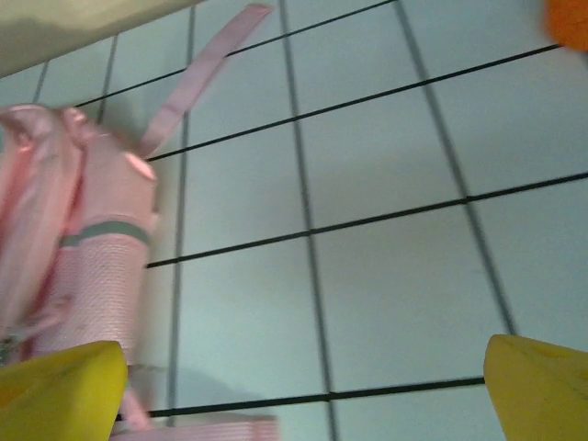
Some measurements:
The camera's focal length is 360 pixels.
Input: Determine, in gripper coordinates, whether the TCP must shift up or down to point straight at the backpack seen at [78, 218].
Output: down
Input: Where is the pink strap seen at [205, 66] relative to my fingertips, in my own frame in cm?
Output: left 8.7, up 5.4, forward 30.3
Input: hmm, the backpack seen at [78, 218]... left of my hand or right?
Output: left
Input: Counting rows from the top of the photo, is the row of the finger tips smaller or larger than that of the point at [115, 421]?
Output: smaller
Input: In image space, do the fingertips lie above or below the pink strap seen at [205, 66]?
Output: below
